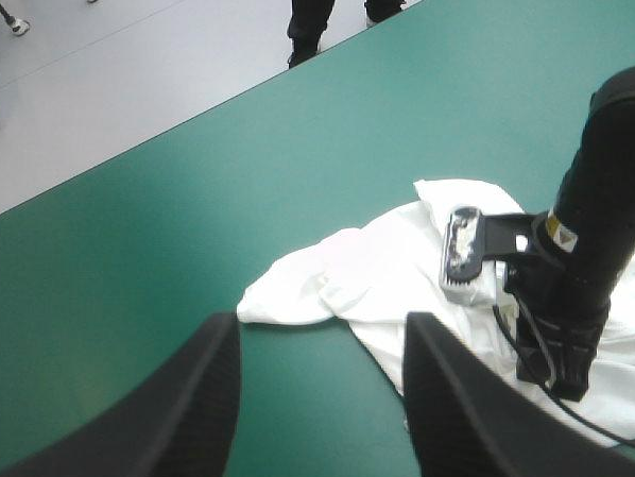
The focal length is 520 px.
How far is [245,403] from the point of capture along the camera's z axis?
0.500 meters

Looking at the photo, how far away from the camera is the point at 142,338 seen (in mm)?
554

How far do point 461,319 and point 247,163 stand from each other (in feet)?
1.049

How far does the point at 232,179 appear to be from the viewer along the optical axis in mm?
645

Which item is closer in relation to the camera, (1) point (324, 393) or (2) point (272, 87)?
(1) point (324, 393)

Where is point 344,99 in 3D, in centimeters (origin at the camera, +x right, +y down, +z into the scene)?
(3.6, -18.3, 68.0)

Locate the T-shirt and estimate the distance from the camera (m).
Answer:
(357,274), 0.542 m

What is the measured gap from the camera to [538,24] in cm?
68.4

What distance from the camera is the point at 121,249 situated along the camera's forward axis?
619 mm

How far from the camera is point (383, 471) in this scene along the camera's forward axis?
0.449 m

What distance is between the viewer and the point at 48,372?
0.554m

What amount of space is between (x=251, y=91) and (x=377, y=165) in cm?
22.6

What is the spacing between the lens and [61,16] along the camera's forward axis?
8.165 ft

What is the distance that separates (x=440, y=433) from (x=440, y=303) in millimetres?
430

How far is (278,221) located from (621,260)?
354mm

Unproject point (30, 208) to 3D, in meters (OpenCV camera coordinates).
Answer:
(-0.366, -0.039, 0.677)

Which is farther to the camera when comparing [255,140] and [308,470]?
[255,140]
